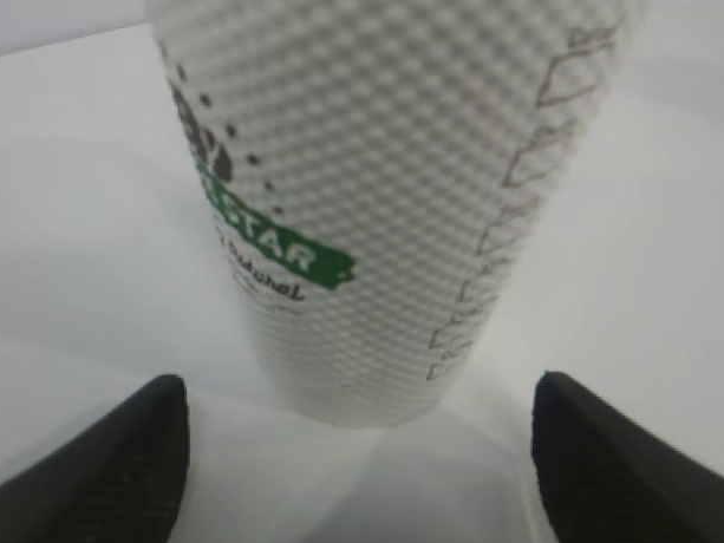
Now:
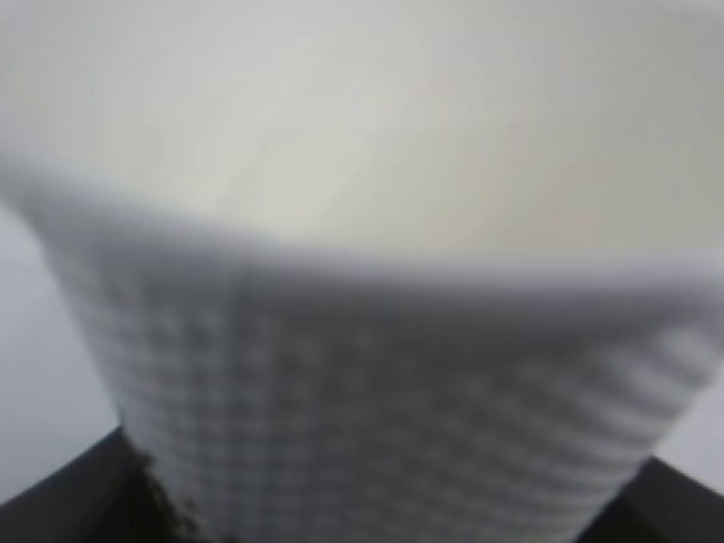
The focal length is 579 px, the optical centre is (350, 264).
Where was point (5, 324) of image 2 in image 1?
[42, 217]
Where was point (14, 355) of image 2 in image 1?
[53, 243]
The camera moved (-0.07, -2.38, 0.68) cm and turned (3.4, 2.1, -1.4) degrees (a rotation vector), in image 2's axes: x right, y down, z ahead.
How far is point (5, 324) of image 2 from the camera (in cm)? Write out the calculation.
Match in image 1: (42, 217)
Lens distortion: small
Corrected for the turn = (42, 217) rotated by (-3.4, -2.1, 1.4) degrees = (16, 243)
Shift in y = 243 − 324 = -81 px
Pixels from centre = 243 − 264 = -21 px
Depth = (focal length × move down − pixels from centre × move ahead) ÷ shift = (579 × (-2.38) − (-21) × 0.68) ÷ (-81) = (-1378.02 − (-14.28)) ÷ (-81) = -1363.74 ÷ (-81) = 16.8 cm
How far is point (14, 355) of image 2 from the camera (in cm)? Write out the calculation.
Match in image 1: (53, 243)
Lens distortion: small
Corrected for the turn = (53, 243) rotated by (-3.4, -2.1, 1.4) degrees = (26, 270)
Shift in y = 270 − 355 = -85 px
Pixels from centre = 270 − 264 = 6 px
Depth = (focal length × move down − pixels from centre × move ahead) ÷ shift = (579 × (-2.38) − 6 × 0.68) ÷ (-85) = (-1378.02 − 4.08) ÷ (-85) = -1382.1 ÷ (-85) = 16.3 cm
